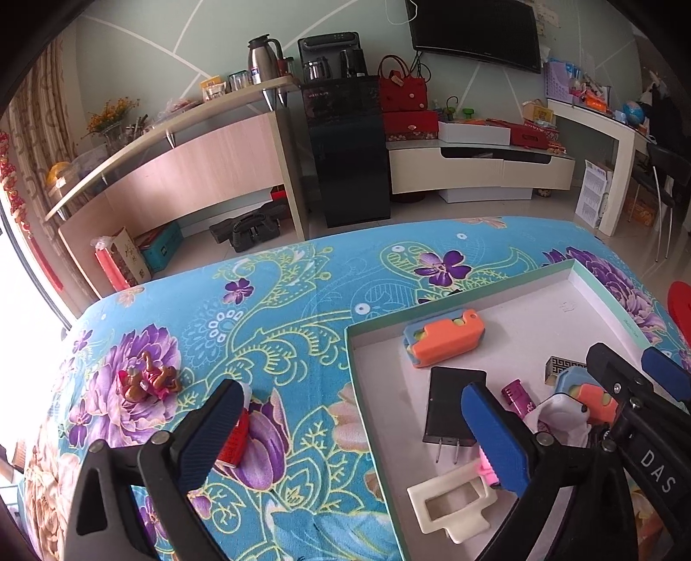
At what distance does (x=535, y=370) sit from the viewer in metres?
0.186

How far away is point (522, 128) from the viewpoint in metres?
1.049

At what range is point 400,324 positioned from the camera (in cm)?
23.1

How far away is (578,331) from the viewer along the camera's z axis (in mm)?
200

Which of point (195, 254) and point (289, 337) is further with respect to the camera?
point (195, 254)

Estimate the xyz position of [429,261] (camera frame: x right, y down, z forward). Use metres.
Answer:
(0.093, -0.051, 0.302)

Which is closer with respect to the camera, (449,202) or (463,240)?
(463,240)

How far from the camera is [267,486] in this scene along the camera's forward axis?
158 mm

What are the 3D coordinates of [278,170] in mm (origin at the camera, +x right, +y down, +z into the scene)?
(-365, -678, 1181)

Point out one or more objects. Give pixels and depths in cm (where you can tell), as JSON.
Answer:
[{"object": "orange-blue block", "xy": [445, 337], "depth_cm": 20.6}, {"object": "shallow white tray", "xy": [600, 289]}, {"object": "red-white tube", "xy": [235, 439]}, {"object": "small figurine", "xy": [149, 381], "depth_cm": 20.8}, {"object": "black charger", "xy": [454, 406], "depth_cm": 15.7}]

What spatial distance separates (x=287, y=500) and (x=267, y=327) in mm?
170

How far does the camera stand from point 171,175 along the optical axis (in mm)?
1055

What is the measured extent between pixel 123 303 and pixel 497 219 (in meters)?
0.644

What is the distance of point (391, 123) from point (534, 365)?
52.10 inches

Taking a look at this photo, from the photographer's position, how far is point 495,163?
1.100 metres

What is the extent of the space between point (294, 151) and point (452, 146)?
0.764m

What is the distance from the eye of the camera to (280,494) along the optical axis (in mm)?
152

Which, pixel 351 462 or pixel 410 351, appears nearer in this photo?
pixel 351 462
